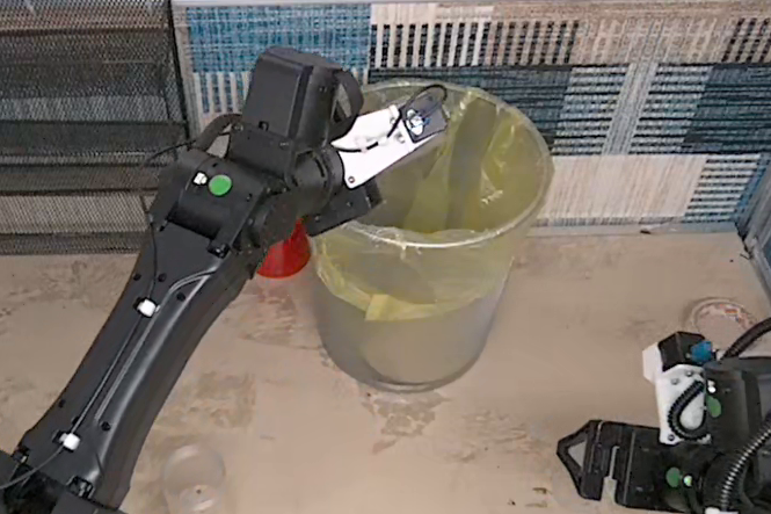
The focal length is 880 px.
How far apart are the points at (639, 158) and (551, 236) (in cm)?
15.4
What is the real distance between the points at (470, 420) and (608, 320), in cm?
25.0
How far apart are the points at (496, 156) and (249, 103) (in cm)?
45.1
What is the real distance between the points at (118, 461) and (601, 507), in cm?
62.5
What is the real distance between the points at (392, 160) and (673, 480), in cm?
33.7
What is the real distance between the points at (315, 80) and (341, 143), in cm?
11.9
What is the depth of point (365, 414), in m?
1.051
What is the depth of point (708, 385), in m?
0.637
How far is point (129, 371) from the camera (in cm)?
54.6
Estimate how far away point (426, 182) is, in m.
1.065
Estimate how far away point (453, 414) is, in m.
1.048
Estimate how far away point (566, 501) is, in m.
0.968
